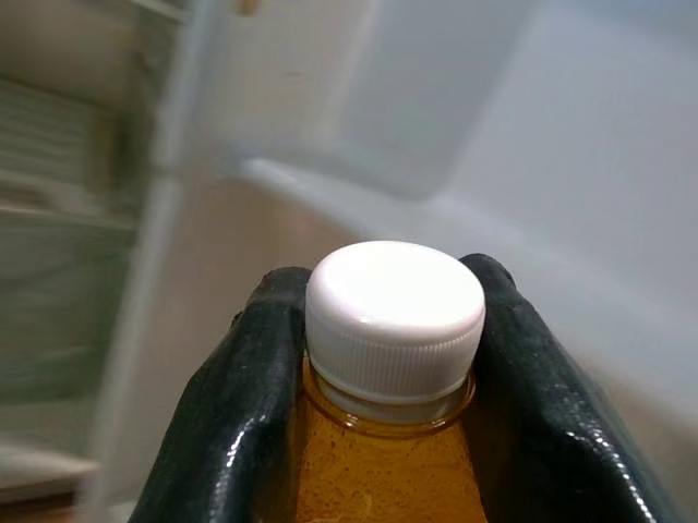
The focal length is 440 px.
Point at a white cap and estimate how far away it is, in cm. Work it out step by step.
Position in the image: (396, 307)
Opposite edges: (306, 316), (481, 329)
Apparent size = sqrt((481 - 306)^2 + (329 - 316)^2) = 175 px
Physical size: about 2.6 cm
Distance = focal length * physical size / apparent size = 440 * 2.6 / 175 = 6.5 cm
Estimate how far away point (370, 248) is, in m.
0.075
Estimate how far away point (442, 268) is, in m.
0.071
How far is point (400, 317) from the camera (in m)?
0.062
